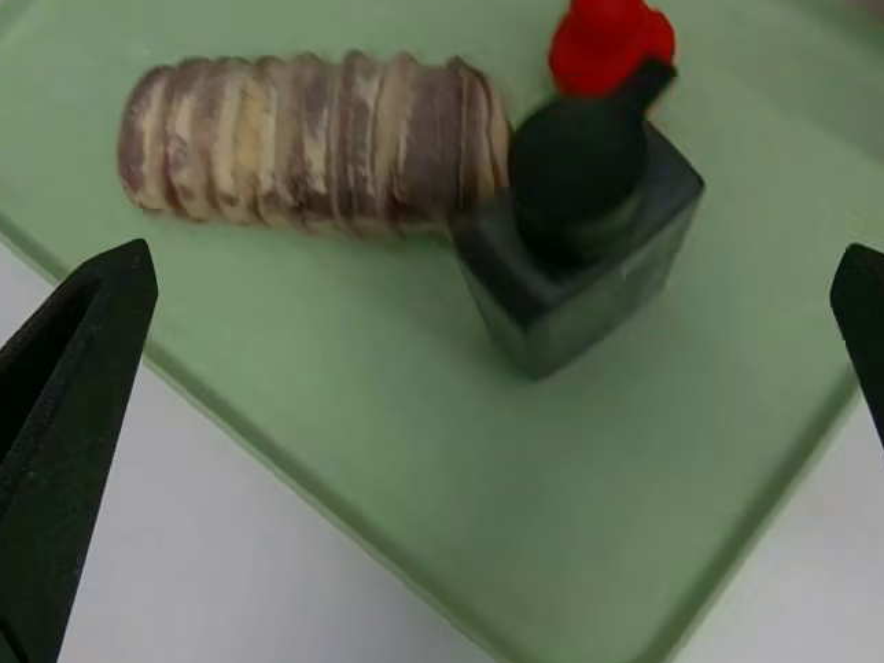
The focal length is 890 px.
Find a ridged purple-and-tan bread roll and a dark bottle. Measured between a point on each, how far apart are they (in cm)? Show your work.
Ridged purple-and-tan bread roll: pixel (354, 144), depth ≈ 31.6 cm
Dark bottle: pixel (567, 247), depth ≈ 22.0 cm
Offset across the image ≈ 7.3 cm
Depth offset = 31.6 - 22.0 = 9.6 cm
Distance = √(offset across the image² + depth offset²) = √(7.3² + 9.6²) = 12.1 cm
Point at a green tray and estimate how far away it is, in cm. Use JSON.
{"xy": [562, 501], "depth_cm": 31.8}
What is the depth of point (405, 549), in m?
0.323
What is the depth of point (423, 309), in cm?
34.2
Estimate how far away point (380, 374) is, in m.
0.338
